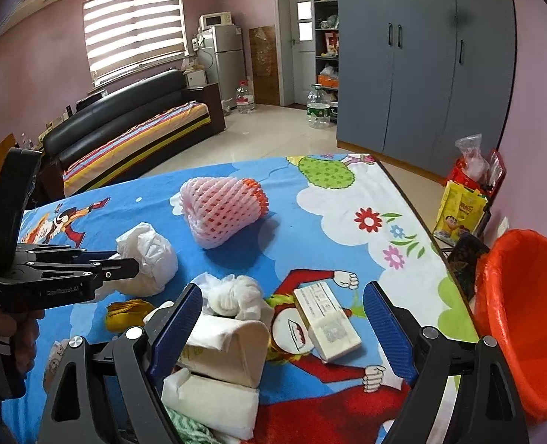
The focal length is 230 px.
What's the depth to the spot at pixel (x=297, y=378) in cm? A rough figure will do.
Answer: Around 15 cm
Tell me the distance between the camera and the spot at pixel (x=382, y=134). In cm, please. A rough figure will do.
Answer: Around 143 cm
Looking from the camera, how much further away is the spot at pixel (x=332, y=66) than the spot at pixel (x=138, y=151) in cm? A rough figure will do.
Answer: Around 28 cm
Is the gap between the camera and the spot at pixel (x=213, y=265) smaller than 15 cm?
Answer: No
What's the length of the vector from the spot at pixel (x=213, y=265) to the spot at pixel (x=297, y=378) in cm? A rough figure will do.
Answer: Around 15 cm
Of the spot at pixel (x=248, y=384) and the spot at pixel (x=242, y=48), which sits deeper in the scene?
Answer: The spot at pixel (x=242, y=48)
